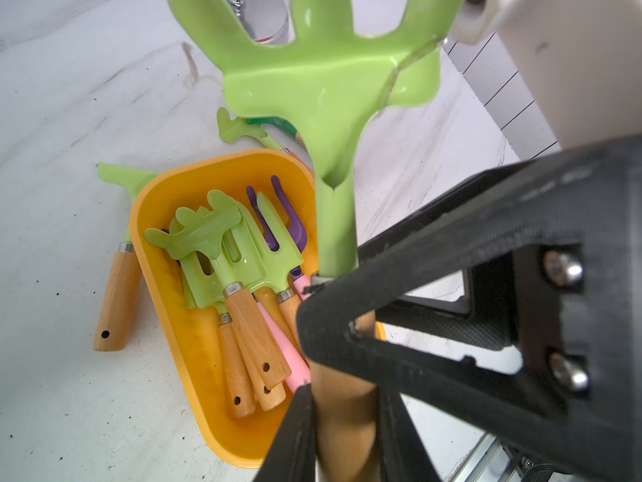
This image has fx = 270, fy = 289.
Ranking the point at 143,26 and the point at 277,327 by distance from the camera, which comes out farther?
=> point at 143,26
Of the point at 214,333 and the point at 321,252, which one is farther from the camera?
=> point at 214,333
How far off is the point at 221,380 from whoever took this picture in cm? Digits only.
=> 25.4
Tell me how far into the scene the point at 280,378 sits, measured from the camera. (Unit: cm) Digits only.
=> 24.3
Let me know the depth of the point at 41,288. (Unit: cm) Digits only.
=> 25.6
